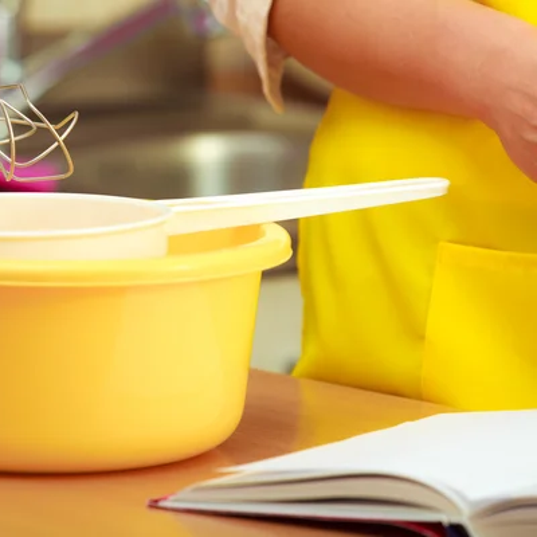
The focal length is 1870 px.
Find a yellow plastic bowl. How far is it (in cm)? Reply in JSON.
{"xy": [42, 351], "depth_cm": 99.5}
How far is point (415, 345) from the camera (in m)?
1.43
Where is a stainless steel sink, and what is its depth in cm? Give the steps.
Position in the image: (191, 151)
Endpoints: (73, 156), (309, 142)
Size in the image = sqrt((309 - 73)^2 + (156 - 142)^2) = 236 px
True size ≈ 29.0 cm
Depth = focal length * true size / size in the image = 1870 * 29.0 / 236 = 229.8 cm
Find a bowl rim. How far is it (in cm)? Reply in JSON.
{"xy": [49, 269], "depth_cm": 97.8}
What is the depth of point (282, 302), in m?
2.25
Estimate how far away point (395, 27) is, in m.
1.34
